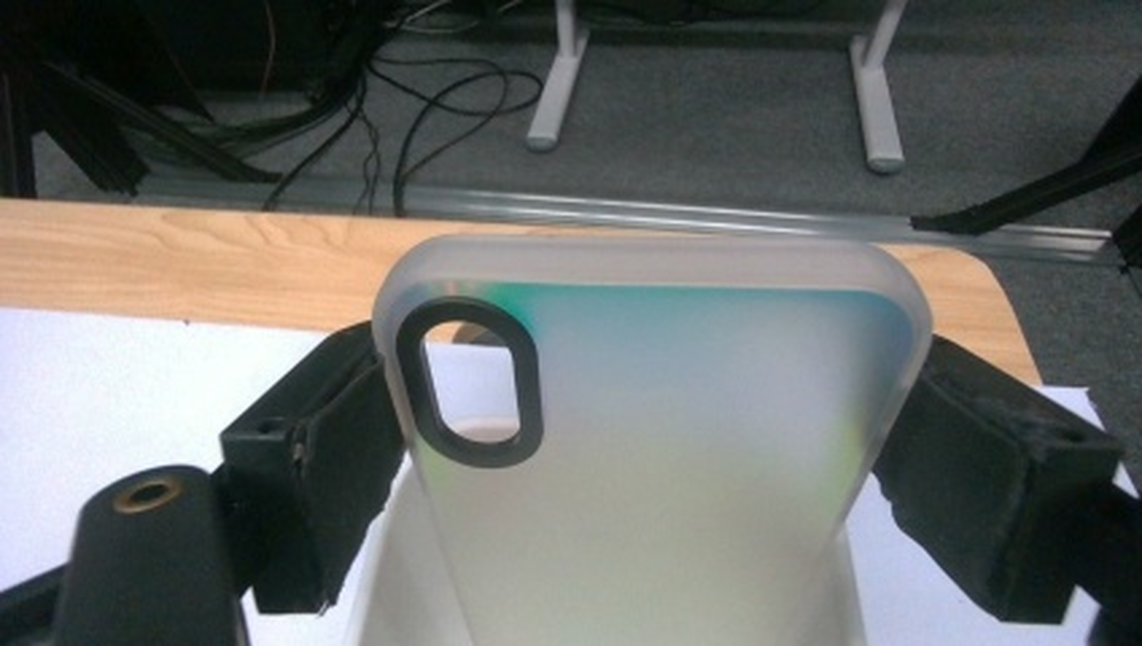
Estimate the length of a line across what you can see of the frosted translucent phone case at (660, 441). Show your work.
Physical span ≈ 6.6 cm
Edge pixels: (410, 441), (879, 441)
Span in the image = 879 - 410 = 469 px
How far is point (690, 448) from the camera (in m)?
0.083
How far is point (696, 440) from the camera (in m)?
0.082
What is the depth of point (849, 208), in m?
1.212
